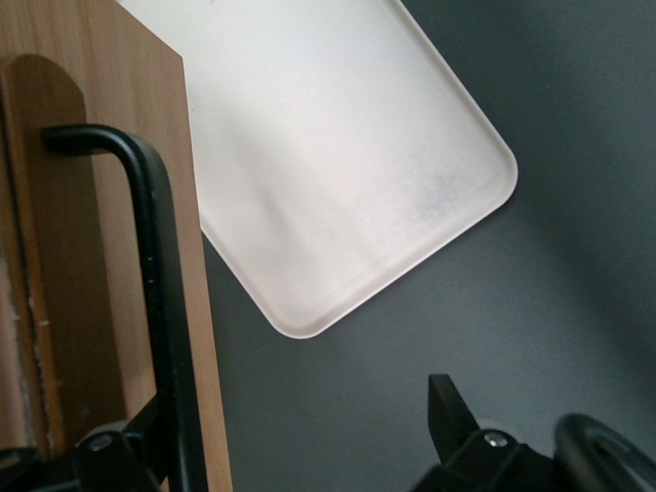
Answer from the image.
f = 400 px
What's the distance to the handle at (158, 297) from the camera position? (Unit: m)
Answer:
0.113 m.
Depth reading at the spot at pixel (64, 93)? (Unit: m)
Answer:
0.131 m.
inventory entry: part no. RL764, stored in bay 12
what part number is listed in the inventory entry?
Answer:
the part number listed is RL764.
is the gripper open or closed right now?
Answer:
it looks open
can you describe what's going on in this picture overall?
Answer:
a white tray with rounded corners lies on a dark grey surface, next to a light wooden panel with a darker brown rounded strip on it. black metal parts with screws come in from the bottom edge, and a bent black bar runs up in front of the wood.
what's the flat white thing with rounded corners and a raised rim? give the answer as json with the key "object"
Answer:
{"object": "tray"}
